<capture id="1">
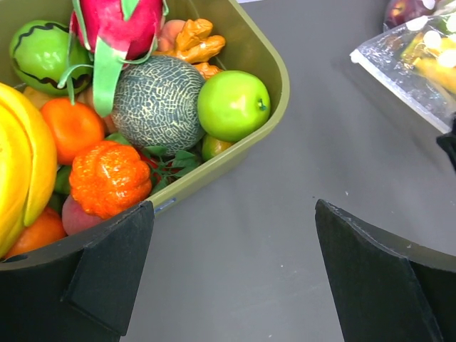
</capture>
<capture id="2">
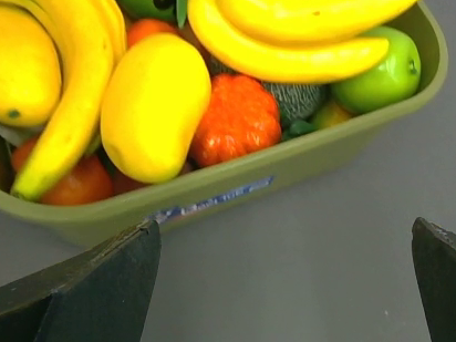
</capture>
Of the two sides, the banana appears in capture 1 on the left.
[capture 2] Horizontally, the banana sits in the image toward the right.
